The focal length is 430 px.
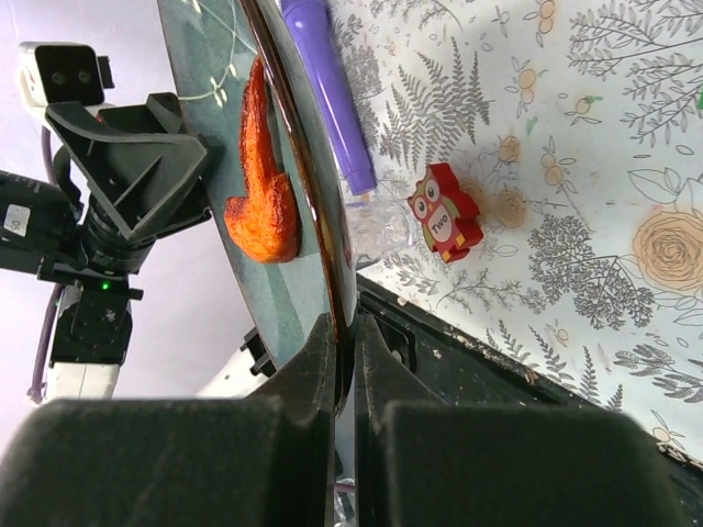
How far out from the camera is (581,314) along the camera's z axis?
26.2 centimetres

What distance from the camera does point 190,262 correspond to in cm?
72.7

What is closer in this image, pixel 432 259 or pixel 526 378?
pixel 526 378

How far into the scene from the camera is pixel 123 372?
0.722 meters

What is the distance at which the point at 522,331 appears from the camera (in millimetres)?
311

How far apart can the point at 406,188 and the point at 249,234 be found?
9.65 inches

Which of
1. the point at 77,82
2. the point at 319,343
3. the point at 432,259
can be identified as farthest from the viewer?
the point at 432,259

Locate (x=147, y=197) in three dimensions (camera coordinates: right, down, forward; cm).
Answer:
(-12.8, -4.5, 26.8)

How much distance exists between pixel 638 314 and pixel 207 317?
68.0cm

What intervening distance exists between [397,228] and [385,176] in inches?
2.18

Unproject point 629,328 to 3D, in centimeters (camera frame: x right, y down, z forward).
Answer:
(15.3, 3.3, 23.5)

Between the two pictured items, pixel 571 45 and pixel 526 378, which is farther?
pixel 526 378

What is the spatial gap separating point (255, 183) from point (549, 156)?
0.181 metres

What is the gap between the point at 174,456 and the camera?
31mm

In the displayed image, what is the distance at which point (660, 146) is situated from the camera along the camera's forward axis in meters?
0.201

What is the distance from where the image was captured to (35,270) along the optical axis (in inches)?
13.27

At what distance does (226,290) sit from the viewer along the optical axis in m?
0.770

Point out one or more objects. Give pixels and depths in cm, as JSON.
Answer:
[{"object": "plate", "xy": [209, 55], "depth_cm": 19.9}]
